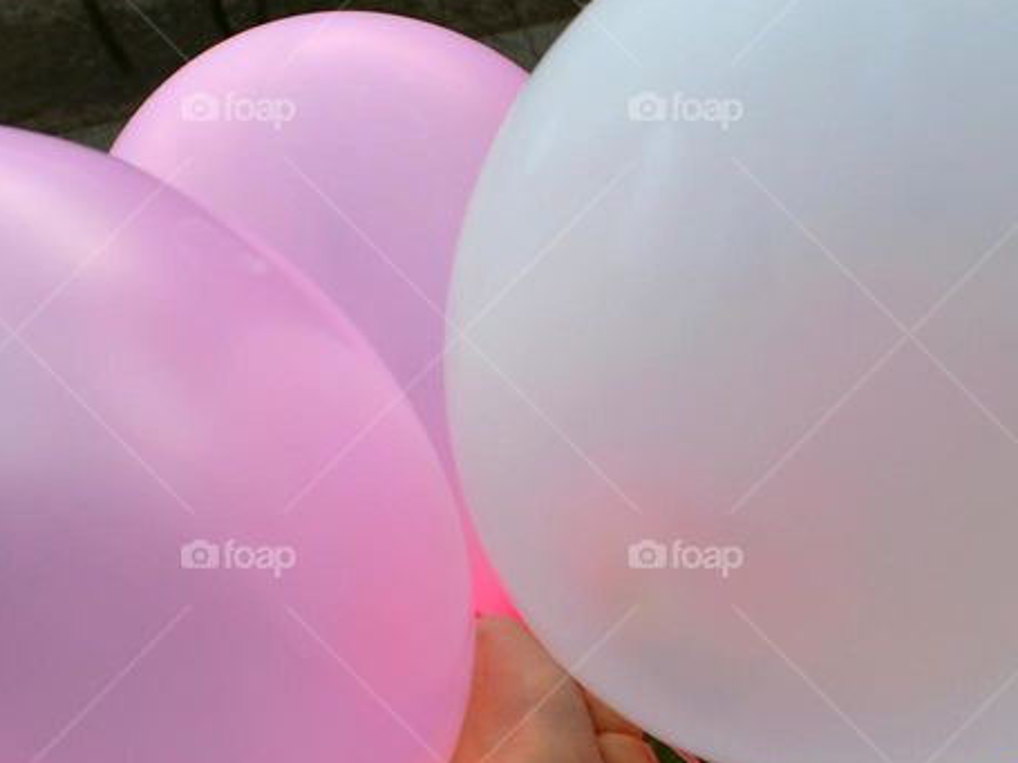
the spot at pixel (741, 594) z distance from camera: 66 cm
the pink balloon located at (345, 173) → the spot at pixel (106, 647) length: 29 cm
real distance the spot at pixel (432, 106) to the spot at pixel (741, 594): 32 cm
